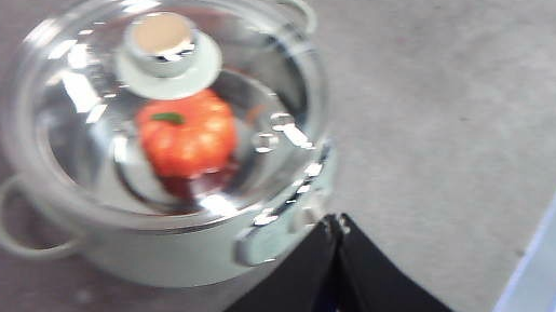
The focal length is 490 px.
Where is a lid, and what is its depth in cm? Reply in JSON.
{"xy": [216, 130], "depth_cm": 40.8}
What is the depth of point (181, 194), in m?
0.418
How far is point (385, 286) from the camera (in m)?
0.091
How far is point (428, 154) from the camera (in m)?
0.541
